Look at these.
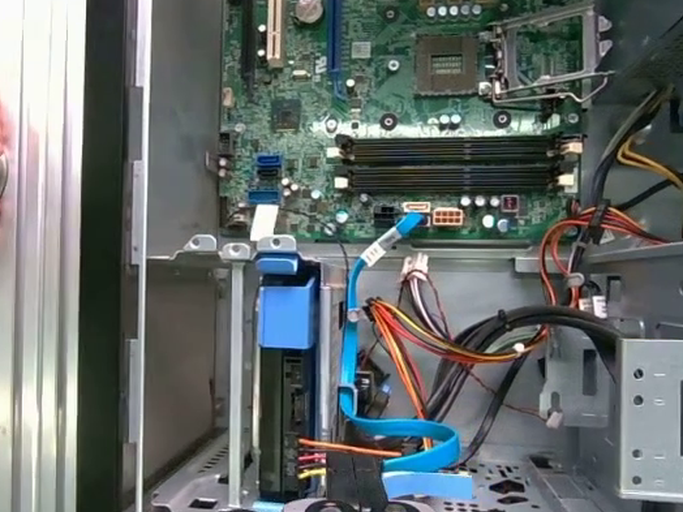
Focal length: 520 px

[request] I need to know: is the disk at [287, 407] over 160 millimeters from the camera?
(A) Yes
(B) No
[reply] A
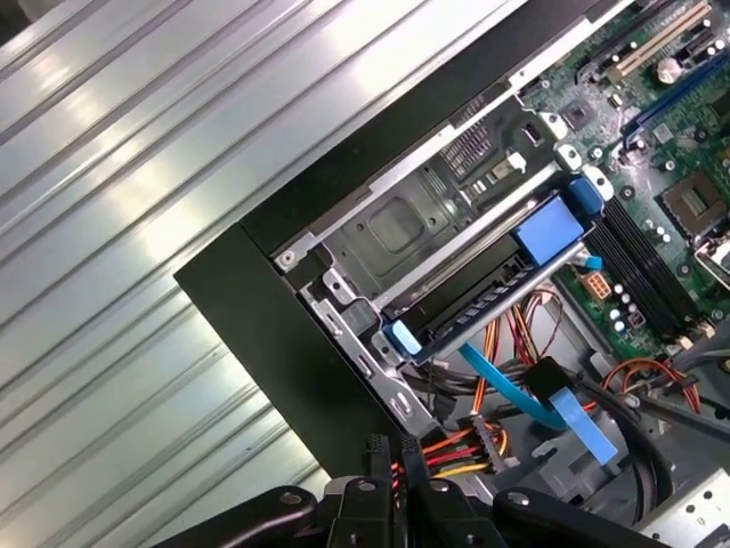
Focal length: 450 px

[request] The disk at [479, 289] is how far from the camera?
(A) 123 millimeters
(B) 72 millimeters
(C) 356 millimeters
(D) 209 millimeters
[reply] D
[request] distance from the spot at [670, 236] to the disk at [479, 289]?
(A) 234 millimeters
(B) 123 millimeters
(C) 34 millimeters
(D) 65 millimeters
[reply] A
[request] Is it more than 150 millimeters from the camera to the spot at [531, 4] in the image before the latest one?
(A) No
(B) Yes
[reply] B
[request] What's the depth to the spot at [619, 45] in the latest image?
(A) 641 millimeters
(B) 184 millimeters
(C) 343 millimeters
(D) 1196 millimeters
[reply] C
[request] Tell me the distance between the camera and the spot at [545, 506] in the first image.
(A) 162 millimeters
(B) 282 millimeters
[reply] B
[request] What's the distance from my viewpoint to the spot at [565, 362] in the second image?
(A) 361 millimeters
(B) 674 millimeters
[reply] A
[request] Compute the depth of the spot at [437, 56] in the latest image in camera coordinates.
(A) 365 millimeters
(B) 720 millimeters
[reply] A
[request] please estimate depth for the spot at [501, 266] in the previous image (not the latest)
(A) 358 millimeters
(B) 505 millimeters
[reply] A
